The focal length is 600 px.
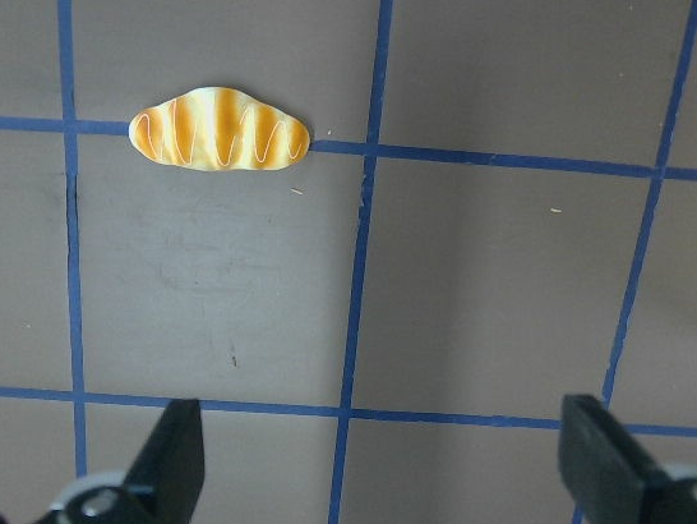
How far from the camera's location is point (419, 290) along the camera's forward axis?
0.520 m

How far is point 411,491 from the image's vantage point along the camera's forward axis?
1.891 ft

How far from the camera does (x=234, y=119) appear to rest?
1.457ft

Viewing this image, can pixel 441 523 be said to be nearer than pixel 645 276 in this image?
No

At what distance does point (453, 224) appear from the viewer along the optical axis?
50.4 cm

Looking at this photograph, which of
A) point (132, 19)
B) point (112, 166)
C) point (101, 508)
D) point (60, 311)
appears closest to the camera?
point (101, 508)

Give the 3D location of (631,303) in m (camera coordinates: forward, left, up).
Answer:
(0.531, -0.249, -0.037)

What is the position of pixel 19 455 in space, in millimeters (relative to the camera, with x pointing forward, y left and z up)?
(548, 306, -180)

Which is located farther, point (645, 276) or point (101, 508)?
point (645, 276)

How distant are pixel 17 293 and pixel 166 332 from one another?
0.425ft

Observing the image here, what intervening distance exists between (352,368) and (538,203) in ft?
0.703

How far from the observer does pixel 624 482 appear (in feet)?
0.367

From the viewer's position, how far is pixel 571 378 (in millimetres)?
549

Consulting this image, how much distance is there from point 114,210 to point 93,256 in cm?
4.5

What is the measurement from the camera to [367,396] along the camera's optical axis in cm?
54.6

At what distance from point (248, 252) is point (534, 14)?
0.963 feet

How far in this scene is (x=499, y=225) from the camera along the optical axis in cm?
50.6

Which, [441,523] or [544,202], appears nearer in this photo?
[544,202]

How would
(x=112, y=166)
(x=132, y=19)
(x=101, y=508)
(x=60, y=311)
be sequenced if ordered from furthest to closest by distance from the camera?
(x=60, y=311)
(x=112, y=166)
(x=132, y=19)
(x=101, y=508)

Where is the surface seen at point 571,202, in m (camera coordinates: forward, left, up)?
(0.503, -0.186, 0.050)

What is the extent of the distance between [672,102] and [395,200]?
23.4cm

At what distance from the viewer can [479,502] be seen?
583 millimetres

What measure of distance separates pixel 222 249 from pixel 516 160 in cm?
25.4
